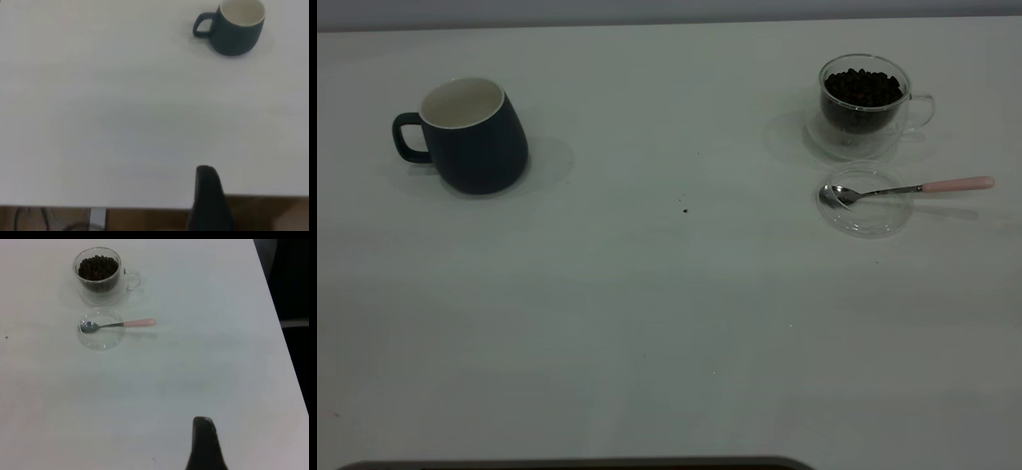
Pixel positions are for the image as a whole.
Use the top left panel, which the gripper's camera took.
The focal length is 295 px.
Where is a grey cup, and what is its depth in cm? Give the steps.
Location: (237, 26)
Edge pixels: (193, 28), (262, 28)
Size in pixels = 262 - 193 = 69 px
Actual size ≈ 12.2 cm
Distance = focal length × actual size / size in pixels = 295 × 12.2 / 69 = 52.2 cm
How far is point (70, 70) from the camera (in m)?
0.551
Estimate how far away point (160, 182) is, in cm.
46.8
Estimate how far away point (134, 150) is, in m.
0.488
